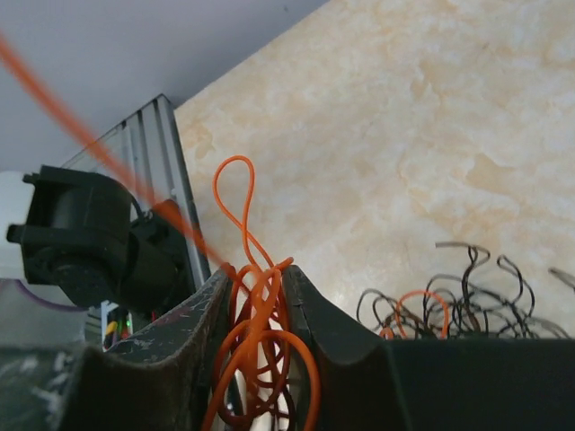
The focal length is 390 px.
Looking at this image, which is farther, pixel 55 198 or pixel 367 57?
pixel 367 57

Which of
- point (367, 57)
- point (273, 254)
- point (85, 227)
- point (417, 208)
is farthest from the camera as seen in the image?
point (367, 57)

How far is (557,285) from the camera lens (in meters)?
0.241

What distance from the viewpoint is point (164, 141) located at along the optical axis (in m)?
0.503

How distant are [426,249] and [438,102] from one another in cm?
13.8

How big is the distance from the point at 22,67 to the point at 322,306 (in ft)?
1.804

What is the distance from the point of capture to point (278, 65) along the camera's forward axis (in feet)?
1.556

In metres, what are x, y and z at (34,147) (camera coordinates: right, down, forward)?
(-0.375, -0.100, 0.555)

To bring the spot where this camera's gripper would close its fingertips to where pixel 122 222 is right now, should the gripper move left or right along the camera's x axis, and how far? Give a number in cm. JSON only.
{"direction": "left", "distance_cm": 11.4}

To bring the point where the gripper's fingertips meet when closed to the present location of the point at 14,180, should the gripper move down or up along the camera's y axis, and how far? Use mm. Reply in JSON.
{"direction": "up", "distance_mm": 46}

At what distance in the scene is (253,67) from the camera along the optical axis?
494 mm

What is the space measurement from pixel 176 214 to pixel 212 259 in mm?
79

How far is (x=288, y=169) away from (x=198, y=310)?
29.9cm

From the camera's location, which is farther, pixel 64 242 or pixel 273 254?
pixel 273 254

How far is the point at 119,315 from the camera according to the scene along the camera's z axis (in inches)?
15.31

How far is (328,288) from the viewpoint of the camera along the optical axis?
307 mm

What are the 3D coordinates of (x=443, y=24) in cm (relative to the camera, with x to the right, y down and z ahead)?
(15.2, -18.6, 38.4)

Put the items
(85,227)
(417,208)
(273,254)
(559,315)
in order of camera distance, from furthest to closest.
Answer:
(273,254) → (417,208) → (85,227) → (559,315)

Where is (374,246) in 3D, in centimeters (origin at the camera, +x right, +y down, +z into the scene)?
(6.7, 2.4, 30.7)

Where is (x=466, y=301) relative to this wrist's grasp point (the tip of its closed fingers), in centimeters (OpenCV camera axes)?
(12.8, 3.5, 11.0)

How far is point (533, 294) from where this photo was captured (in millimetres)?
245

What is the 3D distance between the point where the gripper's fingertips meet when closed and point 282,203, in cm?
22.3

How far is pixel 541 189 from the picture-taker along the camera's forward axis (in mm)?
272

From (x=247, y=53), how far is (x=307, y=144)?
243mm

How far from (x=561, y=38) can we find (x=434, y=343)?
386mm

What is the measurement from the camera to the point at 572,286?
0.238m

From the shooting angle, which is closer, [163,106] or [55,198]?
[55,198]
